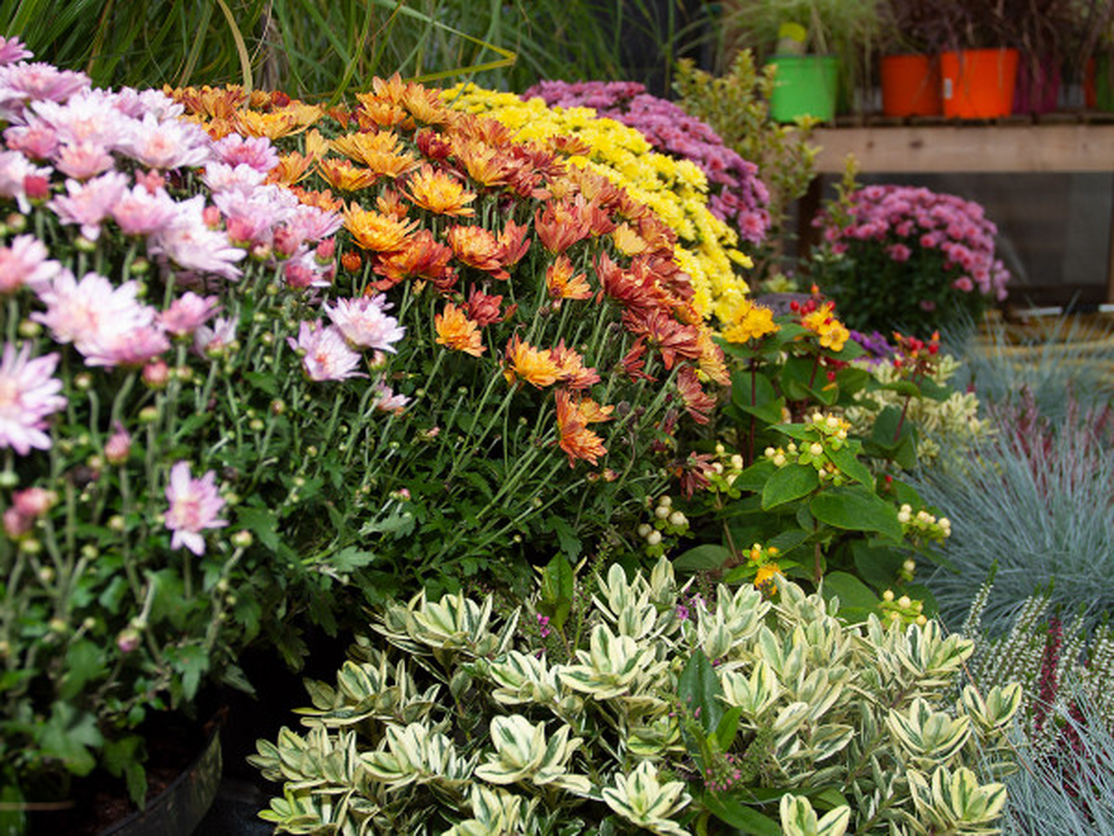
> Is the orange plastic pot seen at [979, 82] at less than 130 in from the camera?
Yes
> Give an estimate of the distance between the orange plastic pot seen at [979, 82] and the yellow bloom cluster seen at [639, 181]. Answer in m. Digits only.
1.102
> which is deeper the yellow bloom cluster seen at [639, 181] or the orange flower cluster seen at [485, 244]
yellow bloom cluster
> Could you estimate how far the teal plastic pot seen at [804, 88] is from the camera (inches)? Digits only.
89.7
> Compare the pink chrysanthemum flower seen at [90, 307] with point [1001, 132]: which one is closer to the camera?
pink chrysanthemum flower seen at [90, 307]
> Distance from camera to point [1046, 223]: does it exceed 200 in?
No
